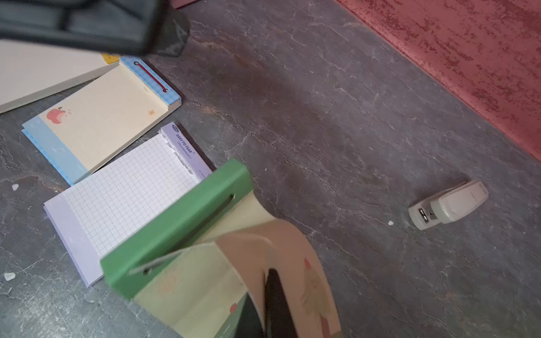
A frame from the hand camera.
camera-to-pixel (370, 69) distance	40.8 cm
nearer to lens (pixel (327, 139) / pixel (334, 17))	pixel (327, 139)
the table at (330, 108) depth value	35.8 cm
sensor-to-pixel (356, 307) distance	26.9 cm
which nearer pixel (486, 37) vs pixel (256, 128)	pixel (256, 128)
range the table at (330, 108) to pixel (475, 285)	27.3 cm
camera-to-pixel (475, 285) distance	31.1 cm
